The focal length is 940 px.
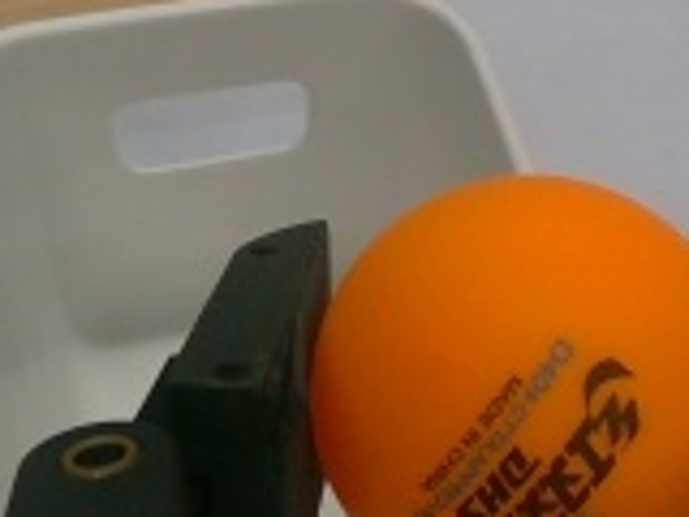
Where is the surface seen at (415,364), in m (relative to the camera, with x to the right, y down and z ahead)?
(0.006, 0.009, 0.083)

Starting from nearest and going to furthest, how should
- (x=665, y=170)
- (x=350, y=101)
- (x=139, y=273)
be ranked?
1. (x=350, y=101)
2. (x=139, y=273)
3. (x=665, y=170)

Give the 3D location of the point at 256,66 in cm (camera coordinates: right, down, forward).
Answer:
(-1.7, -3.8, 19.1)

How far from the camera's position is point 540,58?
1.005 ft

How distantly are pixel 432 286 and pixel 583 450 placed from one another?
20 mm

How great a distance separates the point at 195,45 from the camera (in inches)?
7.25

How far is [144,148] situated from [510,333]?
0.221 m

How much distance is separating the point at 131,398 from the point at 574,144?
152 mm

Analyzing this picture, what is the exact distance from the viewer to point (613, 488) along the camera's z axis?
7.9 centimetres

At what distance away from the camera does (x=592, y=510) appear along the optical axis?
0.260ft

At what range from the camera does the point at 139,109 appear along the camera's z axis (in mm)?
291

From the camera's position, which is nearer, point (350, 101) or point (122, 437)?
point (122, 437)

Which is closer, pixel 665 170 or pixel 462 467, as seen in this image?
pixel 462 467

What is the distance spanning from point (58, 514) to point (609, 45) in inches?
11.03

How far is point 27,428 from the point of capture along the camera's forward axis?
0.191m

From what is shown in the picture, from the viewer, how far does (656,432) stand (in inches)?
3.12

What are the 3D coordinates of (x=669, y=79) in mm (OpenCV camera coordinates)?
(107, -59, 301)

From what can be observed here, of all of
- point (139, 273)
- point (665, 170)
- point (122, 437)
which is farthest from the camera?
point (665, 170)

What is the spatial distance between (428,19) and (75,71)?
68 millimetres

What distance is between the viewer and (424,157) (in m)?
0.206

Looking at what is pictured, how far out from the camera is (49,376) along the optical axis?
22.3 cm
